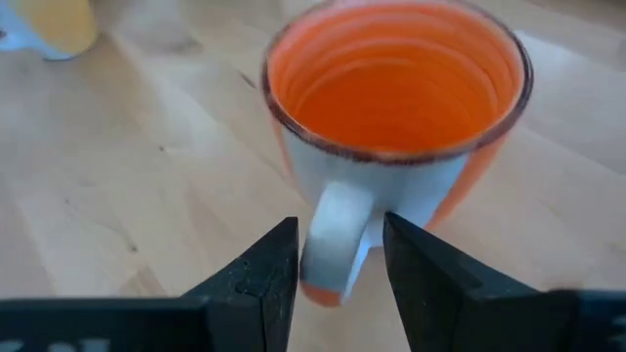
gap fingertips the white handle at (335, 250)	1.6 centimeters
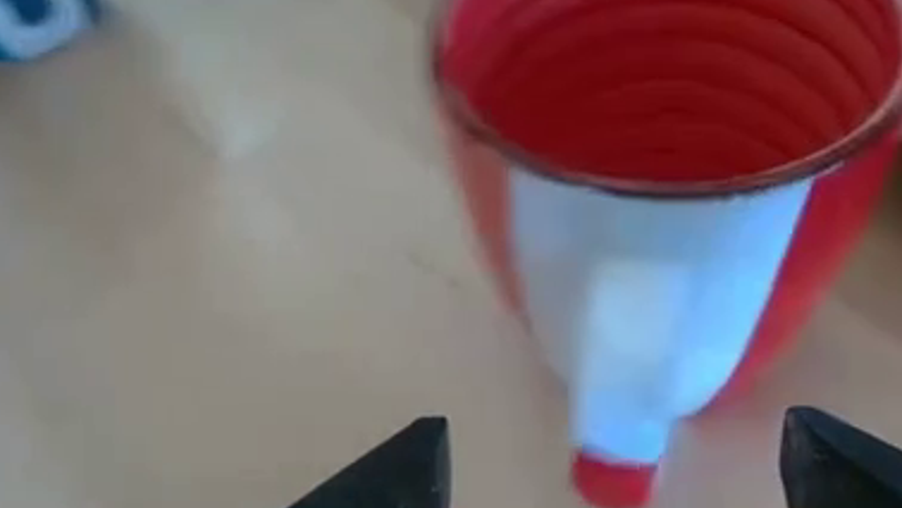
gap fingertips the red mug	10.6 centimeters
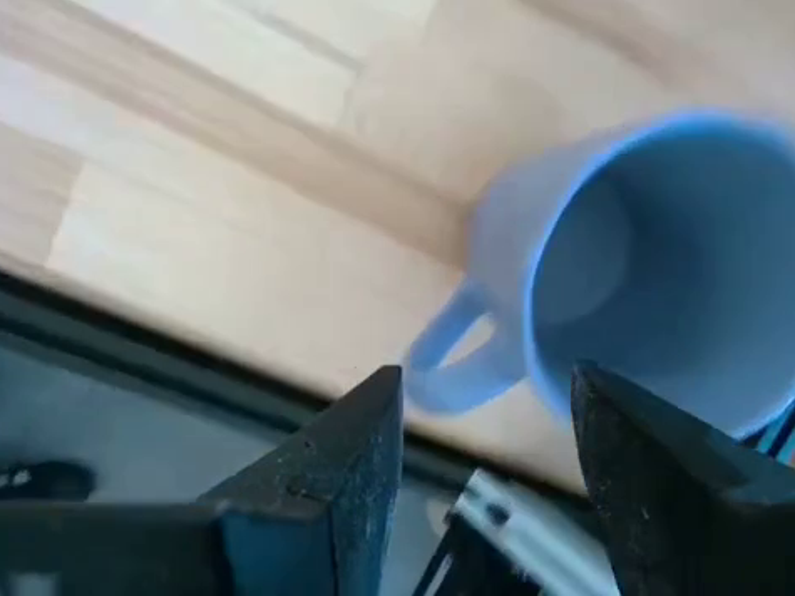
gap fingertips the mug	12.5 centimeters
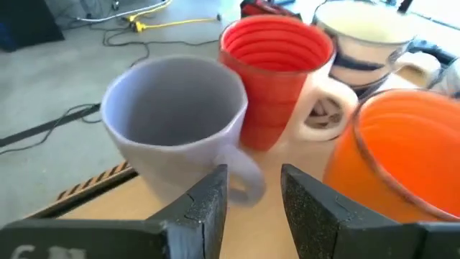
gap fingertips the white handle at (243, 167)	1.7 centimeters
